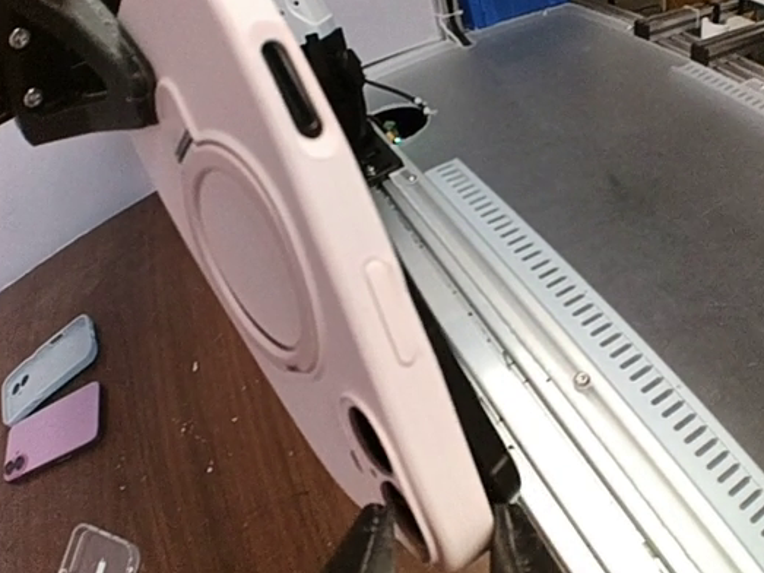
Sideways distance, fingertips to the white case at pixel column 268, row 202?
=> Left: 3.1 cm
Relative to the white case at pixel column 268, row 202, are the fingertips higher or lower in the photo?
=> Lower
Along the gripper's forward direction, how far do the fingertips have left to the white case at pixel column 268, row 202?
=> 1.6 cm
